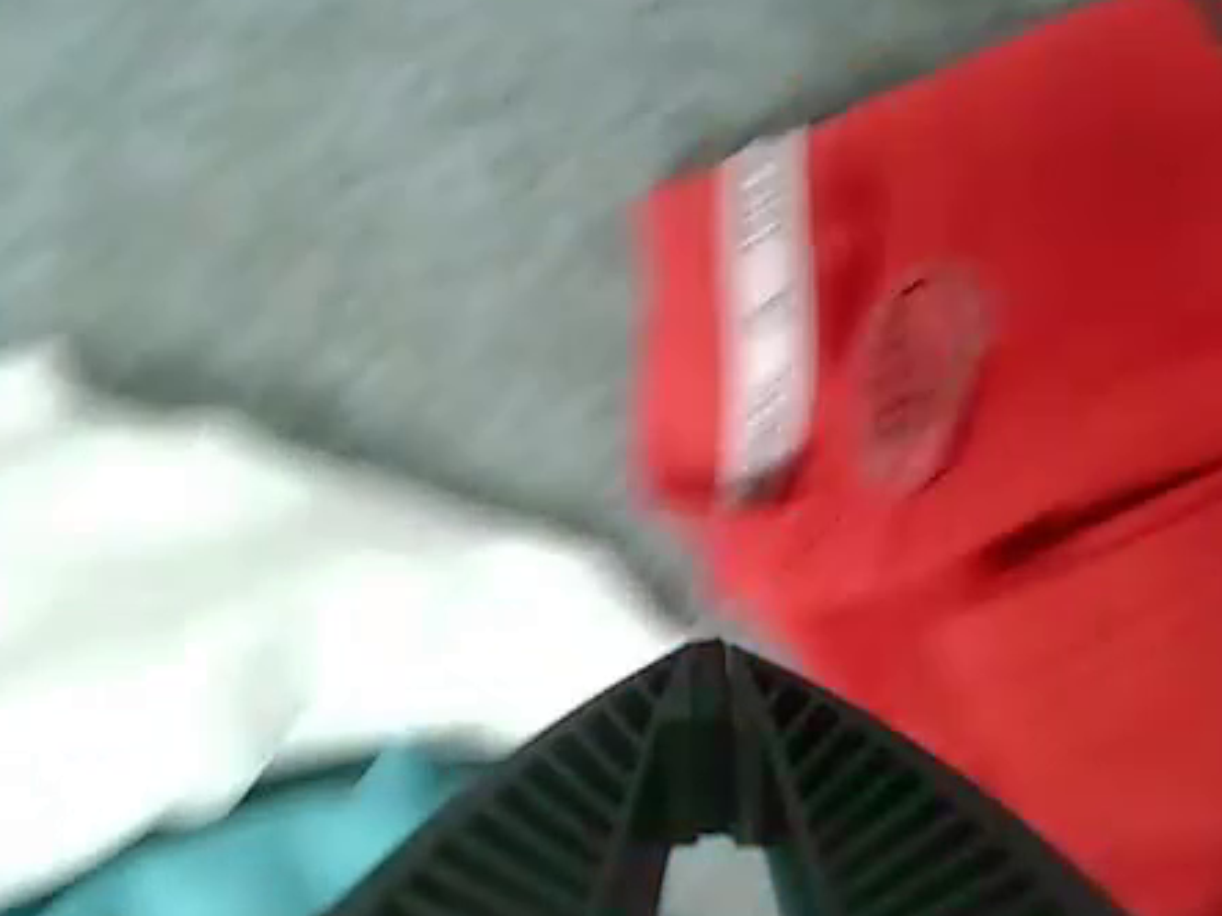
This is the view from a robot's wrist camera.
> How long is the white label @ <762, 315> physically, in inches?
Approximately 2 inches.
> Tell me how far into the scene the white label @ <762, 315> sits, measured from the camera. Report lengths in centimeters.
19 centimeters, roughly.
